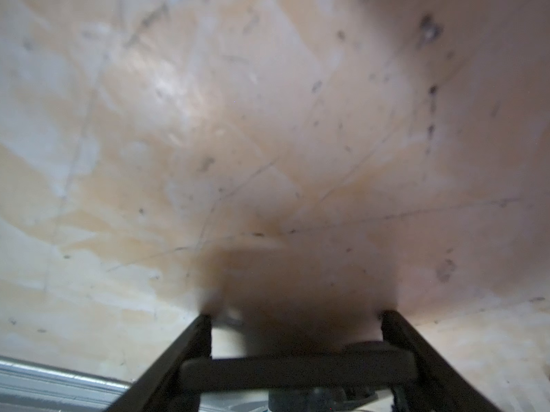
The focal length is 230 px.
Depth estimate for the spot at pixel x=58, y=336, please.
It's about 116 mm away.
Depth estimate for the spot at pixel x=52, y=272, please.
It's about 84 mm away.
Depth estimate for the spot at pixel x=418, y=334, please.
It's about 73 mm away.
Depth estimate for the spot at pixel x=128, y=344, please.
It's about 120 mm away.
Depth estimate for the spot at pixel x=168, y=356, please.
It's about 75 mm away.
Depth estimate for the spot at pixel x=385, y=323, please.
It's about 89 mm away.
